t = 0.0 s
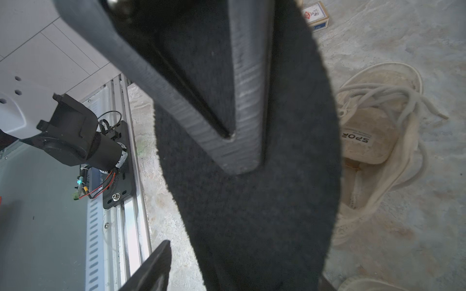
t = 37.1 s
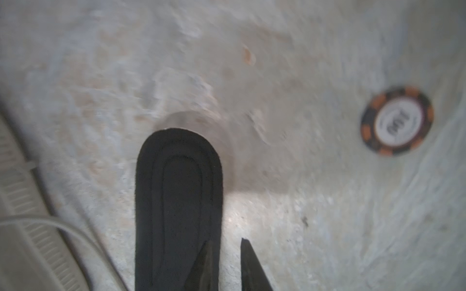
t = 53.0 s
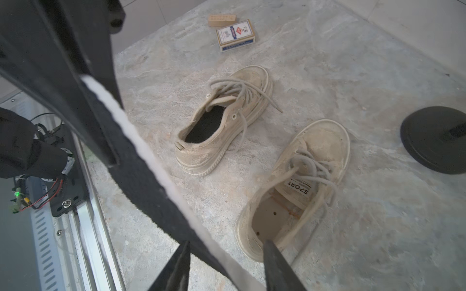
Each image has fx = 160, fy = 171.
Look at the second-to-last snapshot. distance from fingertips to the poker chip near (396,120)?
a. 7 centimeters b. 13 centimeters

b.

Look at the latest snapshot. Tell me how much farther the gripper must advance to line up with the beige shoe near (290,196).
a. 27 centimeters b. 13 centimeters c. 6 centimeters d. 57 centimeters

b.

